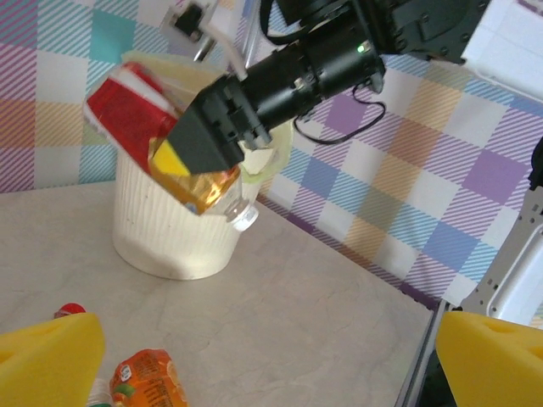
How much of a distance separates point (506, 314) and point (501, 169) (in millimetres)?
391

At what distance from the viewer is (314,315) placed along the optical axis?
22.69 inches

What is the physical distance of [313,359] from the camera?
48.8cm

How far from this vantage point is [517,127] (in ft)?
2.107

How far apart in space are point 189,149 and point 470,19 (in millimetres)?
235

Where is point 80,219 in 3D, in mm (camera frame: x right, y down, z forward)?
(-338, 26, 601)

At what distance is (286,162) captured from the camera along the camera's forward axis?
20.76 inches

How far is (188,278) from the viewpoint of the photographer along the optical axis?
54.7 cm

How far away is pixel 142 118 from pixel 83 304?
29.7 cm

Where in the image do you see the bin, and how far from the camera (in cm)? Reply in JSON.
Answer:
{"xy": [170, 229], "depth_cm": 48.8}

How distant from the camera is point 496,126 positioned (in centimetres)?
66.0

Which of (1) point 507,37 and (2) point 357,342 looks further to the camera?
(2) point 357,342

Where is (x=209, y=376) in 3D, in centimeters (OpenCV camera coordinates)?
(-7.1, 21.2, 40.7)

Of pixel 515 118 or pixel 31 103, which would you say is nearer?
pixel 31 103

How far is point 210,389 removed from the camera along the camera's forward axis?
15.49 inches

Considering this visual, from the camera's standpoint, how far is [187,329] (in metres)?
0.461

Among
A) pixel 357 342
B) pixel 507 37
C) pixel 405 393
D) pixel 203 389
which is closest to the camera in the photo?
pixel 507 37

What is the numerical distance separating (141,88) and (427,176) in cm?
66.6
